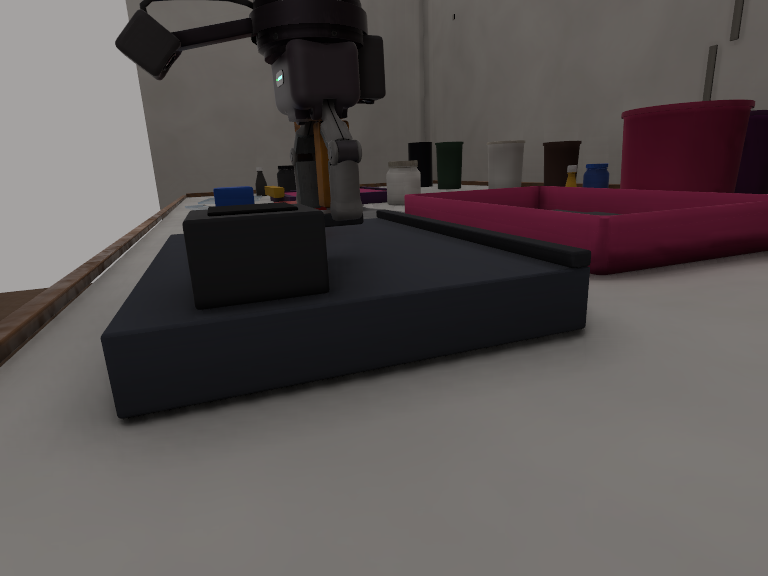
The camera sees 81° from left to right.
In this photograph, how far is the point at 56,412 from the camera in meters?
0.212

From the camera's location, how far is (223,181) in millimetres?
2942

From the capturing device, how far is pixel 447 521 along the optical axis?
0.450 ft

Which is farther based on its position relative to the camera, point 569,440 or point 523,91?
point 523,91

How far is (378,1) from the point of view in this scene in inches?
118.93

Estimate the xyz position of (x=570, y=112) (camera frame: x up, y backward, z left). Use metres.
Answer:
(0.774, -1.995, -0.823)

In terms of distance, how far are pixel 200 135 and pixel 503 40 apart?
6.129 feet

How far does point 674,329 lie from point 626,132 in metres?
0.613

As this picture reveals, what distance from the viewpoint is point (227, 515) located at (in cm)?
14.3

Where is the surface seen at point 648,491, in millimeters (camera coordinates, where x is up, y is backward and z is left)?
(-66, -146, -85)

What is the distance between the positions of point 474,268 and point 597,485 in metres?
0.152

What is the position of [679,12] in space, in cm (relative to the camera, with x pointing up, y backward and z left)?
(91.1, -149.6, -97.7)

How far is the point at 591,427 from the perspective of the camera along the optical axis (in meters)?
0.182

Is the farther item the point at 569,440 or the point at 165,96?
the point at 165,96

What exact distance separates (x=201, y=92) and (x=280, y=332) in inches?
119.81

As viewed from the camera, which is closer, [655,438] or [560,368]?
[655,438]

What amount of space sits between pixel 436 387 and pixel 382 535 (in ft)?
0.309

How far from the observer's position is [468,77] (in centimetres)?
271.4

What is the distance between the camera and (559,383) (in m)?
0.219

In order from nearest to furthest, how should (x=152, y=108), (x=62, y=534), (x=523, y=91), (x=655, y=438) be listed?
1. (x=62, y=534)
2. (x=655, y=438)
3. (x=523, y=91)
4. (x=152, y=108)

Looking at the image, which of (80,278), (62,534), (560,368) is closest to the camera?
(62,534)

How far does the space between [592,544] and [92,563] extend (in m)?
0.141

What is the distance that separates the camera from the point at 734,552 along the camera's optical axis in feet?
0.402
